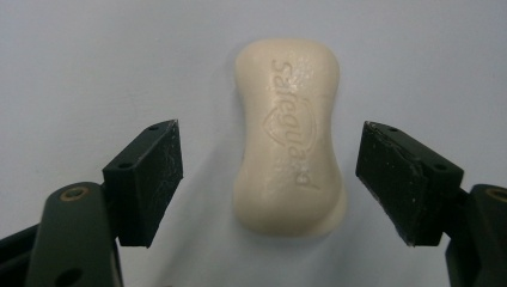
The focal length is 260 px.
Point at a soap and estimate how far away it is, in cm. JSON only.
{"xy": [289, 195], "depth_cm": 10.6}
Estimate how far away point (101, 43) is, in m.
0.147
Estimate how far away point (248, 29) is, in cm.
15.3
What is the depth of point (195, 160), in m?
0.138
